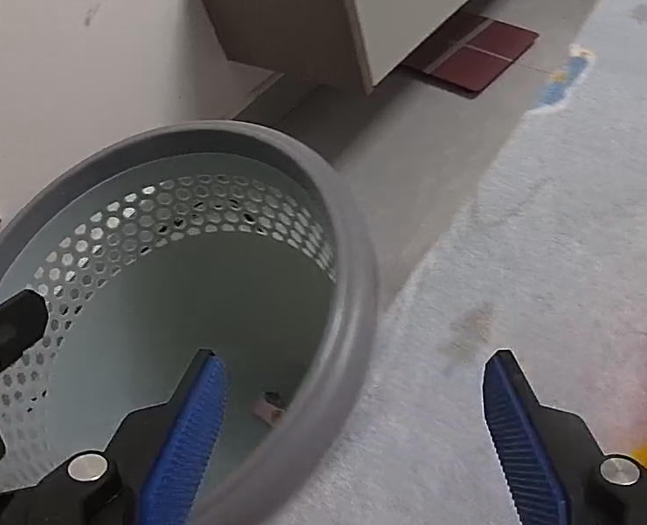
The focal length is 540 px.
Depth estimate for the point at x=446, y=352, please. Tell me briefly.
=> It's about 216 millimeters away.
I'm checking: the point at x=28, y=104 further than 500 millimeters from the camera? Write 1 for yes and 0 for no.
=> 1
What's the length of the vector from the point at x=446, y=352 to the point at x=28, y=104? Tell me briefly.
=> About 691 millimeters, straight-line.
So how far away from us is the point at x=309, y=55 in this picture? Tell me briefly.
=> It's about 741 millimeters away.
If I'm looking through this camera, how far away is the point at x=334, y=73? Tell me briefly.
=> About 741 millimeters from the camera.
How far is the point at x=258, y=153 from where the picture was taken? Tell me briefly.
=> I'd estimate 303 millimeters.
